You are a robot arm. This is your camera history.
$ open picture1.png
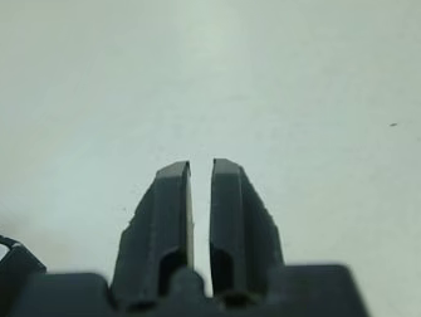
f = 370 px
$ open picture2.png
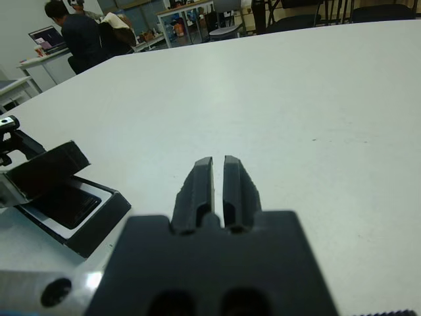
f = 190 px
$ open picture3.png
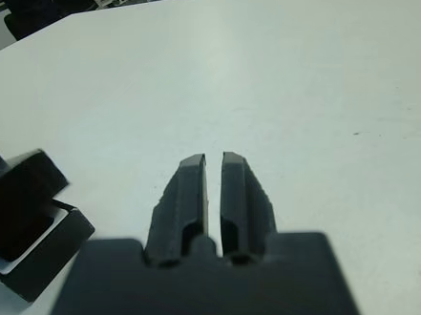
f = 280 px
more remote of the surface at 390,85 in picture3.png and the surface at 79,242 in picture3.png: surface at 390,85 in picture3.png
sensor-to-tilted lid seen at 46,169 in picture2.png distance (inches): 6.3
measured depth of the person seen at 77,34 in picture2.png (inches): 76.1
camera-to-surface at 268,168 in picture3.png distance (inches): 7.2
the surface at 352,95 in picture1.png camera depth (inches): 8.3
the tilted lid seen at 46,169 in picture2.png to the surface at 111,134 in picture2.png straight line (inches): 5.9
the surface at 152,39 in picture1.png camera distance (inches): 14.2
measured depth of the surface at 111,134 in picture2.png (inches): 11.8
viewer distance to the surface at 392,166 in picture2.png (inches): 5.7
